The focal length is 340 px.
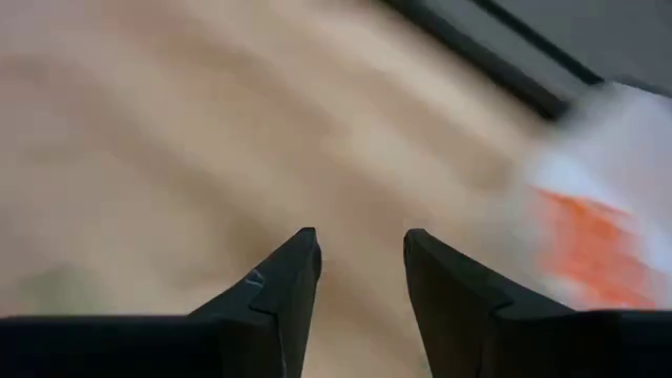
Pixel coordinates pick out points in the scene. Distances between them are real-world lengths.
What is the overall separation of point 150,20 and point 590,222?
1.332 ft

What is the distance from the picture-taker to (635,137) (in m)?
0.264

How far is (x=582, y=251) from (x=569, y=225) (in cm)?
2.2

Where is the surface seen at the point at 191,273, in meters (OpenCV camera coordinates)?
(-0.100, 0.061, 0.240)

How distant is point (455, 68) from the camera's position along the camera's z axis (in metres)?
0.310

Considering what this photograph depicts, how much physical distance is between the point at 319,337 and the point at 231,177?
133mm

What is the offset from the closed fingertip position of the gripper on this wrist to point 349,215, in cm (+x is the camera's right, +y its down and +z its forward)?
(0.1, 0.3, 15.3)

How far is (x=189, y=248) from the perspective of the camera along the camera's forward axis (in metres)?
0.244

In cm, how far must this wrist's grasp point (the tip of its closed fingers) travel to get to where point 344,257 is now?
14.8

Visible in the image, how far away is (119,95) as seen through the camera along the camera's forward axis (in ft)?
0.890

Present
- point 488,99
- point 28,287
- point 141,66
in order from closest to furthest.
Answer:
point 28,287 < point 141,66 < point 488,99

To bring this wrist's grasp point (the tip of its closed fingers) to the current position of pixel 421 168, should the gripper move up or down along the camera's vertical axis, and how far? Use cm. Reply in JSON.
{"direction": "up", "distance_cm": 3.4}

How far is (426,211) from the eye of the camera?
0.270 meters

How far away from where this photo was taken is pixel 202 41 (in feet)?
0.958

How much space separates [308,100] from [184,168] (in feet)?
0.368

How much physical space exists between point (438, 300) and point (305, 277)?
3.2cm

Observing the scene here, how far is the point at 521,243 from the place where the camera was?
0.878ft

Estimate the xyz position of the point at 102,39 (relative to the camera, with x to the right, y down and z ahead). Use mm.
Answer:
(-194, -124, 283)

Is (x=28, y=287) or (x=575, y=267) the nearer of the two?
(x=28, y=287)

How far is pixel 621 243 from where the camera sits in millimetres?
272

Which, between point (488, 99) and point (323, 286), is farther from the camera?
point (488, 99)

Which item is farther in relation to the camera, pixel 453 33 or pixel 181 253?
pixel 453 33

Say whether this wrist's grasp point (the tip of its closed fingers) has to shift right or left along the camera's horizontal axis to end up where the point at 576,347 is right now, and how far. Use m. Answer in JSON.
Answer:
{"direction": "right", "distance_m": 0.020}

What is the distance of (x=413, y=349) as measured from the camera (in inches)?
9.48

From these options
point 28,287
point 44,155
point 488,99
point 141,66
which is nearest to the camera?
point 28,287

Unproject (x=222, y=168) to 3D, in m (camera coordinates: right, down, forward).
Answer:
(-0.086, -0.014, 0.263)

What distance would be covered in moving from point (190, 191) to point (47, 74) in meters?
0.153
